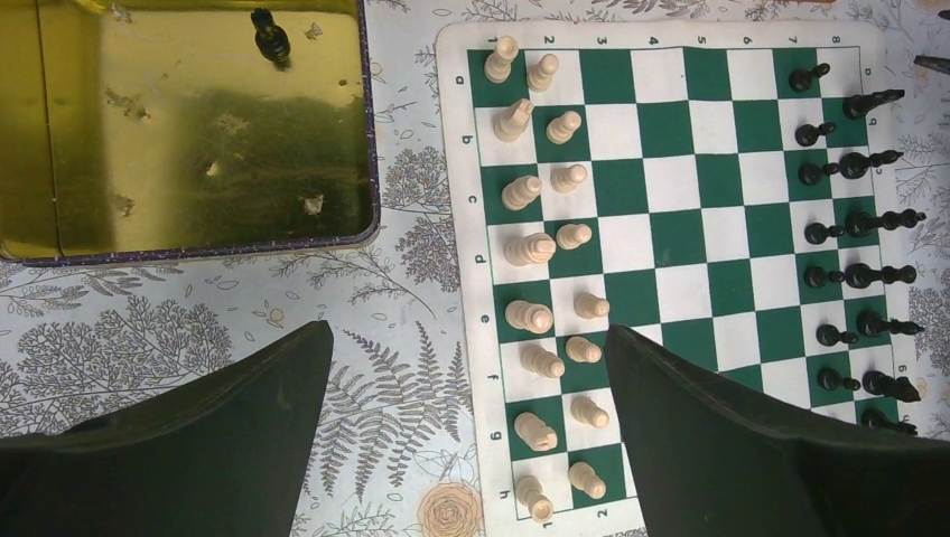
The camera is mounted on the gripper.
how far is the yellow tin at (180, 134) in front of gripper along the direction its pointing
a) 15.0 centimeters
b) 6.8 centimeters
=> a) 15.0 centimeters
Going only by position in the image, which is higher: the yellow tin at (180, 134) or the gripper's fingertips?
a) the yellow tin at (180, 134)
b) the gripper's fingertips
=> a) the yellow tin at (180, 134)
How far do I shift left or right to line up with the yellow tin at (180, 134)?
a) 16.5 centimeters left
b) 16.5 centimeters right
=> a) 16.5 centimeters left
